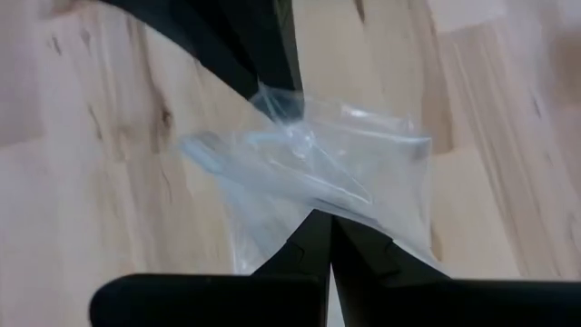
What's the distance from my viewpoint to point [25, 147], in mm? 195mm
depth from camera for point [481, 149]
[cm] 17.3cm
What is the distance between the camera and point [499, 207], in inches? 6.6in
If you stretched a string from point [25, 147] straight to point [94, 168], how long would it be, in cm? 5.2cm
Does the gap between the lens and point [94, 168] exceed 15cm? Yes
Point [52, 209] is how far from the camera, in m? 0.188m
